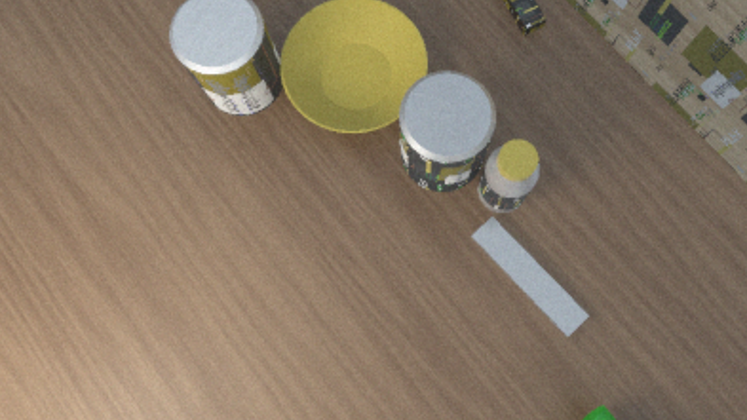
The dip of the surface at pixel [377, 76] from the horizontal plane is 0°.
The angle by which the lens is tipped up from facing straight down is 12°.
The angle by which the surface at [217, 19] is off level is 0°.
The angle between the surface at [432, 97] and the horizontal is 0°.
